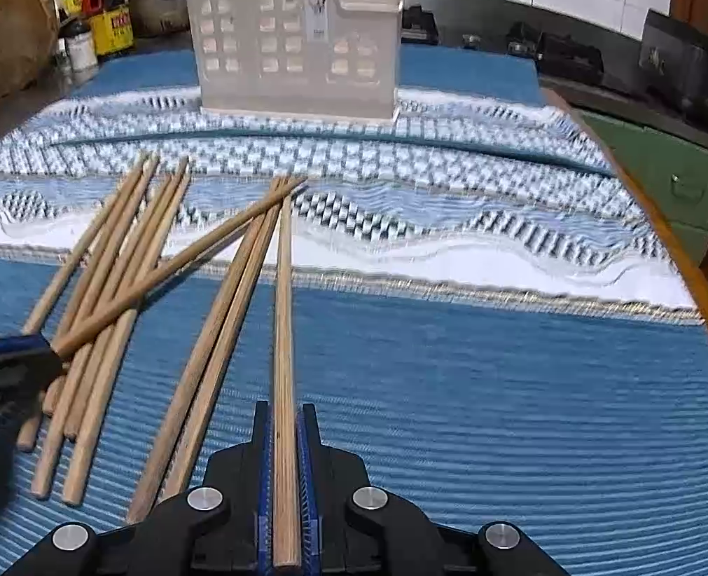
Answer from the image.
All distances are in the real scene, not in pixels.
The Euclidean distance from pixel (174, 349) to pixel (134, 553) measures 0.134 metres.
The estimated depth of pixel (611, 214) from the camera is 0.290 metres.
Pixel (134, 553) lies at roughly 0.056 metres from the camera.
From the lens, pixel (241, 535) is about 0.069 metres away.
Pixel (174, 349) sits 0.182 metres from the camera.
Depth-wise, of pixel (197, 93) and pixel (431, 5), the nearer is pixel (197, 93).
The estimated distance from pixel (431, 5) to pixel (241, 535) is 1.313 metres.
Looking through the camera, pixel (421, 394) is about 0.173 metres away.
